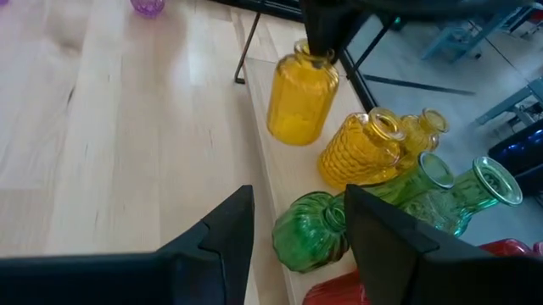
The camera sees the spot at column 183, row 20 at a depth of 49.3 cm.
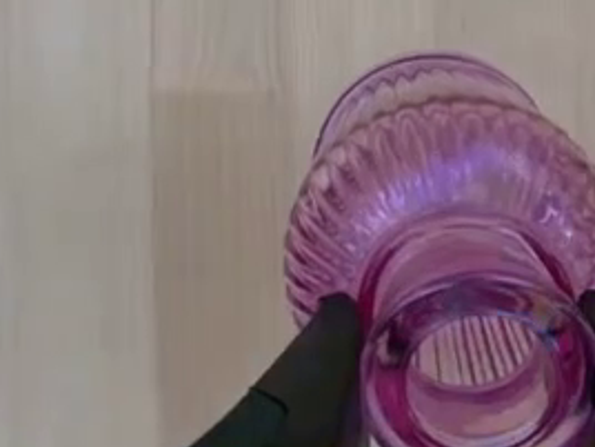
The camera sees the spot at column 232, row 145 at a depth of 24.3 cm.
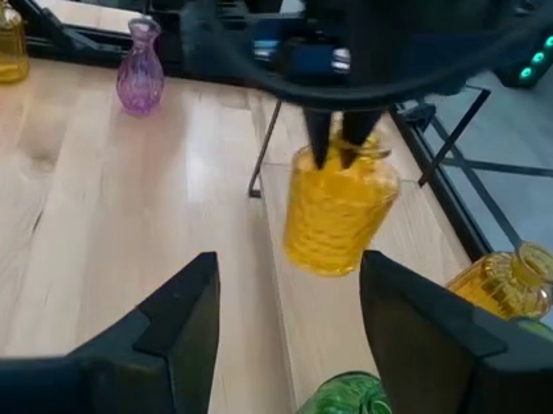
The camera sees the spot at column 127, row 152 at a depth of 49.0 cm.
